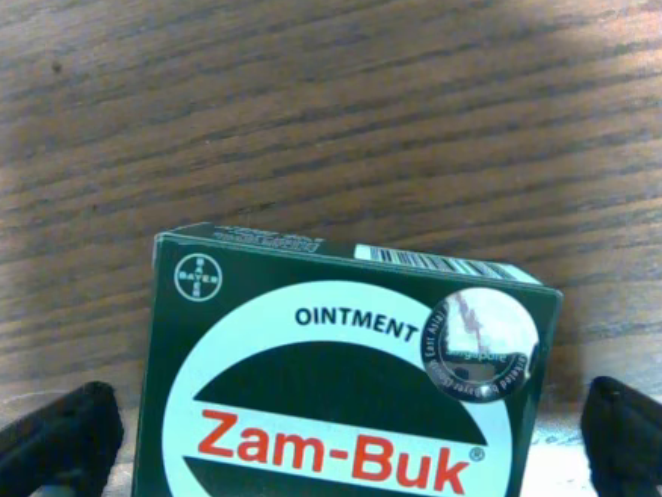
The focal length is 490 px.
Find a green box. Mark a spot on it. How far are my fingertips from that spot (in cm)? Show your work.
Where the fingertips would meet: at (334, 406), depth ≈ 9.5 cm
Green box: at (343, 376), depth ≈ 7.6 cm
Ahead = object depth − fingertip depth = 7.6 − 9.5 = -1.9 cm
Right of the fingertips ≈ 0.2 cm
Down from the fingertips ≈ -1.1 cm
Straight-line distance = √(ahead² + right² + down²) = √((-1.9)² + 0.2² + (-1.1)²) = 2.2 cm
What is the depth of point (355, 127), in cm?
9.8
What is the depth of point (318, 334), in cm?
7.6
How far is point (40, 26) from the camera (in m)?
0.10
